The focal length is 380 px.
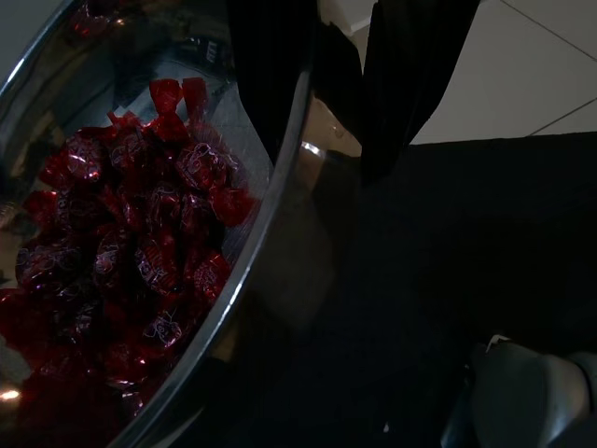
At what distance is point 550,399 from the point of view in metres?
0.268

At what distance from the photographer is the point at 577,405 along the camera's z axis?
261 millimetres

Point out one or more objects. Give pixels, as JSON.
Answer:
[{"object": "metal bowl", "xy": [271, 215]}]
